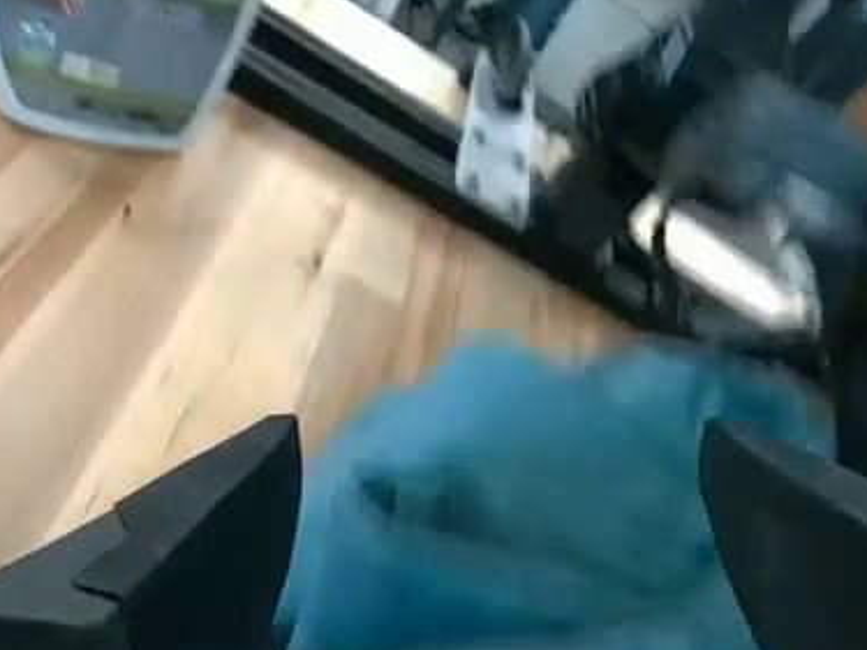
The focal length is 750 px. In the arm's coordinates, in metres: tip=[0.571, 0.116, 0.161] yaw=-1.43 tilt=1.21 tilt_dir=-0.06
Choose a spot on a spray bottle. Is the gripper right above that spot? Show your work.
Spray bottle: pixel (114, 8)
Where the gripper would land: below the image
Gap right in the image ≈ -0.113 m
Gap up in the image ≈ 0.230 m
Image right, in the arm's axes = (cos(yaw), sin(yaw)) = (cos(-1.43), sin(-1.43)) = (0.140, -0.990)
Image up, in the arm's axes = (-sin(yaw), cos(yaw)) = (0.990, 0.140)
Move = gap right × image right + gap up × image up = -0.113 × (0.140, -0.990) + 0.230 × (0.990, 0.140) = (0.212, 0.144) m
New position = tip + move = (0.571, 0.116) + (0.212, 0.144) = (0.783, 0.260) m
Distance to move = √(0.212² + 0.144²) = 0.256 m
Lined up (within 0.02 m)? 0.256 ≥ 0.02, so no
